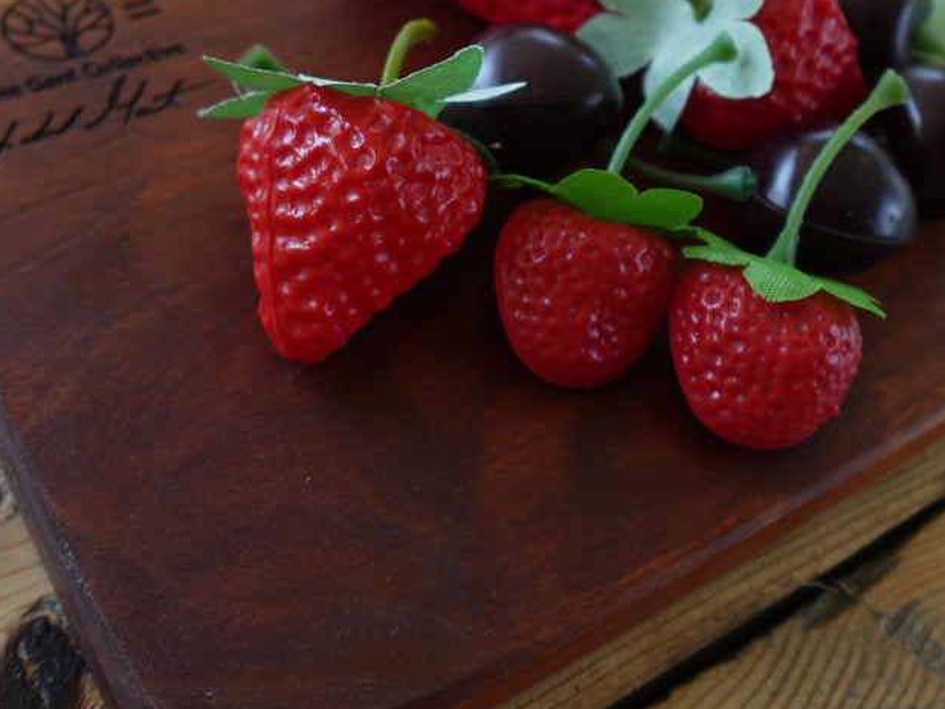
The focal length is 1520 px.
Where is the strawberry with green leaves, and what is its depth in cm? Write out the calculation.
Position in the image: (773, 323)
Edge pixels: (728, 437), (887, 71)
Span in the image = √((887 − 728)² + (437 − 71)²) = 399 px
True span ≈ 5.3 cm
Distance from the camera = focal length × true span ÷ span in the image = 1520 × 5.3 ÷ 399 = 20.2 cm
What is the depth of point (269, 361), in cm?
21.1
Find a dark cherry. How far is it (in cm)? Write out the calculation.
Position in the image: (541, 103)
Edge pixels: (477, 78), (619, 133)
Span in the image = √((619 − 477)² + (133 − 78)²) = 152 px
True span ≈ 2.1 cm
Distance from the camera = focal length × true span ÷ span in the image = 1520 × 2.1 ÷ 152 = 21.0 cm
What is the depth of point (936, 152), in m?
0.232
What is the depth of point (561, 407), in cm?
21.4
